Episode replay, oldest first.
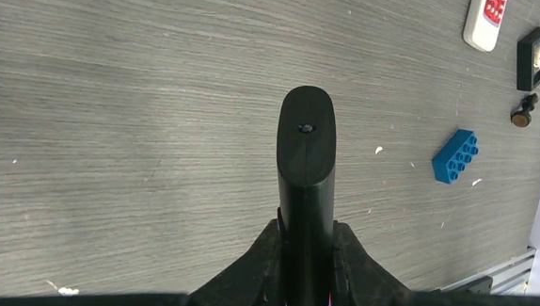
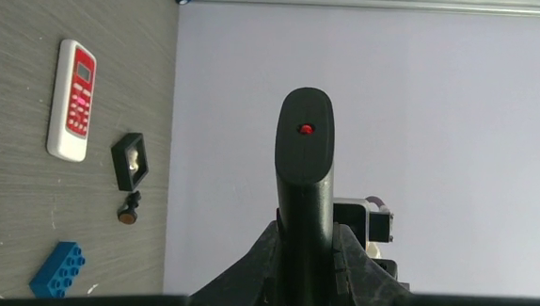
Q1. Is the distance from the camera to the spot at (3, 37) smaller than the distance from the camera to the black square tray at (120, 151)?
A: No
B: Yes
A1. B

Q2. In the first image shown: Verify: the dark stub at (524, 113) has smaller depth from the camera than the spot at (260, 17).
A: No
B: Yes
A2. A

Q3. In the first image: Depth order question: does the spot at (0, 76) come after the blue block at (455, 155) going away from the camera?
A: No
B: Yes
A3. A

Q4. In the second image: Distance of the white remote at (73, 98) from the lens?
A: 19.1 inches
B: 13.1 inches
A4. A

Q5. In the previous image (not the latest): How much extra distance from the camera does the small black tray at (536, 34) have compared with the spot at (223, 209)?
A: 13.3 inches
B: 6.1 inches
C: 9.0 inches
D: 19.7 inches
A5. C

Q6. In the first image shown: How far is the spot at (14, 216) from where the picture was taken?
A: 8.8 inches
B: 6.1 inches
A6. A

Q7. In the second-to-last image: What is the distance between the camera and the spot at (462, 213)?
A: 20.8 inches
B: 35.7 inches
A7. A

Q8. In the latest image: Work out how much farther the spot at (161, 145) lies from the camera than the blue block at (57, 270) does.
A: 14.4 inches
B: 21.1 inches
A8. A

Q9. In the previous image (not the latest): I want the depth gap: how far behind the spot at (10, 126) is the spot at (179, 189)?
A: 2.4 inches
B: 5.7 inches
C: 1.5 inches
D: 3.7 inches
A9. A

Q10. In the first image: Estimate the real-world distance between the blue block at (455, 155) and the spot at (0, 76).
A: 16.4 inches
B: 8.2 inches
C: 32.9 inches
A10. A

